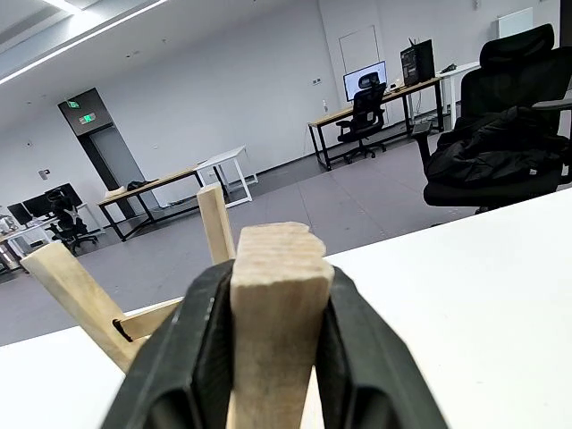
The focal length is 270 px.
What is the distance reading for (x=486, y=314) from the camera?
0.286 meters

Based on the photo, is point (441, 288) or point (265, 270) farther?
point (441, 288)

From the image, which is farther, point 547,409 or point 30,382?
point 30,382

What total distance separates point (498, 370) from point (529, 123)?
1.132 metres

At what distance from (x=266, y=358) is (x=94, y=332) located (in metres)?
0.218

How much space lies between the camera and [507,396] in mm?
218

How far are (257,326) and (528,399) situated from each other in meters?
0.267

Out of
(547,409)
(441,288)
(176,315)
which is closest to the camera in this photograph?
(176,315)

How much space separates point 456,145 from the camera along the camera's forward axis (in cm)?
104.1

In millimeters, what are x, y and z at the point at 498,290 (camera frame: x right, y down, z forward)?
(244, 61, 307)

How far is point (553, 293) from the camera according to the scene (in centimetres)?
27.8

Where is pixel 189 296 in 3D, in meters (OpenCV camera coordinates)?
(-0.025, 0.016, 0.071)

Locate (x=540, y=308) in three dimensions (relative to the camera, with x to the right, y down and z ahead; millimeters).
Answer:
(258, 73, 269)

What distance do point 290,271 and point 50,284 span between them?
0.774 ft

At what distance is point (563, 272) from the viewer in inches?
11.60

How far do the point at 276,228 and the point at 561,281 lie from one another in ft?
1.178

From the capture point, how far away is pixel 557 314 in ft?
0.844

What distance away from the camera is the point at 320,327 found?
0.071m

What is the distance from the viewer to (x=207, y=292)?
7.2cm

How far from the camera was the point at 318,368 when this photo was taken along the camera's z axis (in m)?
0.078

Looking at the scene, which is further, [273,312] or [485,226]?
[485,226]

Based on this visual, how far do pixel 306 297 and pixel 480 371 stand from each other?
26.6 centimetres

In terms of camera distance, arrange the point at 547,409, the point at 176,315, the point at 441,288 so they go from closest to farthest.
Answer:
1. the point at 176,315
2. the point at 547,409
3. the point at 441,288
